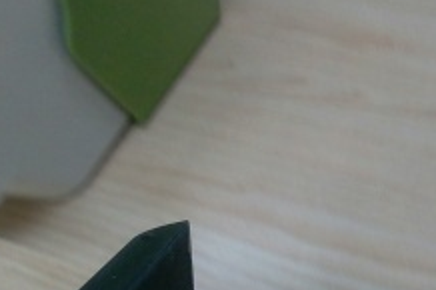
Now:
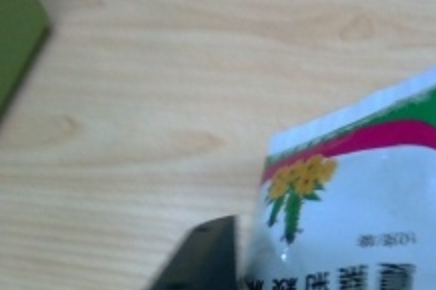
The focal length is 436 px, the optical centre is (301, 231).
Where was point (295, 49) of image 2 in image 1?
[351, 47]
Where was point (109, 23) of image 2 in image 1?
[249, 20]
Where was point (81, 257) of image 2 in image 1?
[235, 116]
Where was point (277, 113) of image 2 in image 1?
[338, 73]
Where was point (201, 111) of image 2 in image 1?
[298, 67]
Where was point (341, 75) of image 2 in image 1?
[373, 62]
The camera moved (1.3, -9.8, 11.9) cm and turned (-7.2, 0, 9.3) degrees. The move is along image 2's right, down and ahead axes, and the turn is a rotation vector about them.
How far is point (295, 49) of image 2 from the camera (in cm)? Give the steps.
Same point in image 1: (351, 47)
Lens distortion: small
Corrected for the turn = (351, 47) rotated by (7.2, 0, -9.3) degrees = (317, -28)
Shift in y = -28 - 49 = -77 px
Pixels from centre = -28 - 231 = -259 px
Depth = (focal length * move down - pixels from centre * move ahead) / shift = (436 * (-9.8) - (-259) * 11.9) / (-77) = (-4272.8 - (-3082.1)) / (-77) = -1190.7 / (-77) = 15.5 cm
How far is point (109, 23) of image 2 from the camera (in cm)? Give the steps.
Same point in image 1: (249, 20)
Lens distortion: small
Corrected for the turn = (249, 20) rotated by (7.2, 0, -9.3) degrees = (205, -40)
Shift in x = 205 - 109 = 96 px
Pixels from centre = 205 - 301 = -96 px
Depth = (focal length * move right - pixels from centre * move ahead) / shift = (436 * 1.3 - (-96) * 11.9) / 96 = (566.8 - (-1142.4)) / 96 = 1709.2 / 96 = 17.8 cm
